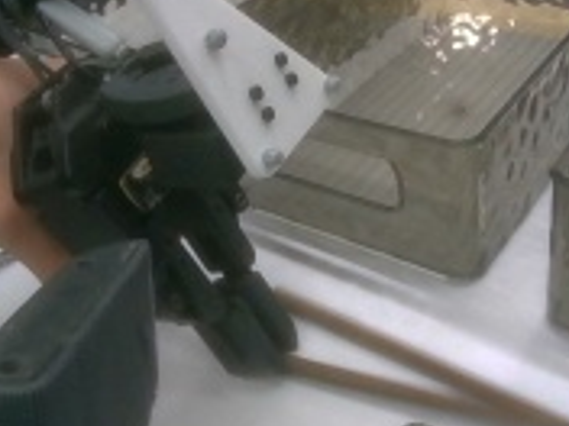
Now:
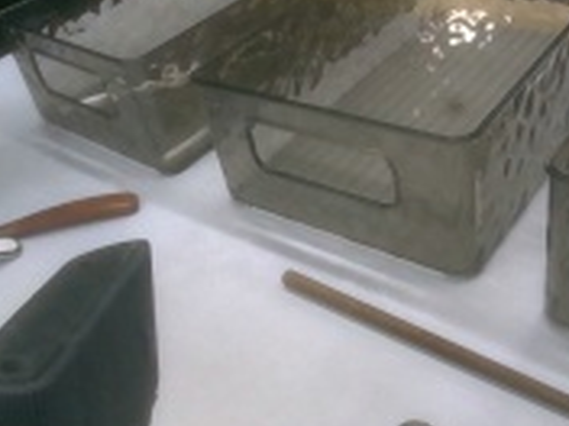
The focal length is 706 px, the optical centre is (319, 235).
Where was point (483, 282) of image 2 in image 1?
[485, 285]
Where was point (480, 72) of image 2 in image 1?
[483, 76]
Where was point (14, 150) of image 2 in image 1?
hidden
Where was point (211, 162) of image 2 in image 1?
hidden
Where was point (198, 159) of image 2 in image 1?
hidden
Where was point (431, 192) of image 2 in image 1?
[435, 195]
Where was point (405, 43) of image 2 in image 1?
[409, 47]
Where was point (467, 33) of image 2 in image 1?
[470, 37]
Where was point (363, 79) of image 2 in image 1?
[367, 82]
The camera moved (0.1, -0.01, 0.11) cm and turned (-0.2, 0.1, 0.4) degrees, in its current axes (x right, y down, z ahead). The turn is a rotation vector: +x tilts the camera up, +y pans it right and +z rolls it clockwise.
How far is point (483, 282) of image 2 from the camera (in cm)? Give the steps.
In image 1: (485, 285)
Lens distortion: small
With the camera's turn undone = (485, 285) rotated by (0.2, -0.1, -0.4) degrees = (484, 281)
Parallax in x = 484 - 483 = 1 px, too small to triangulate
Estimated depth ≈ 31.4 cm
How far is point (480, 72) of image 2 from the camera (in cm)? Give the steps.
In image 1: (483, 76)
Lens distortion: small
With the camera's turn undone = (483, 76) rotated by (0.2, -0.1, -0.4) degrees = (481, 72)
Parallax in x = 481 - 480 = 1 px, too small to triangulate
Estimated depth ≈ 45.0 cm
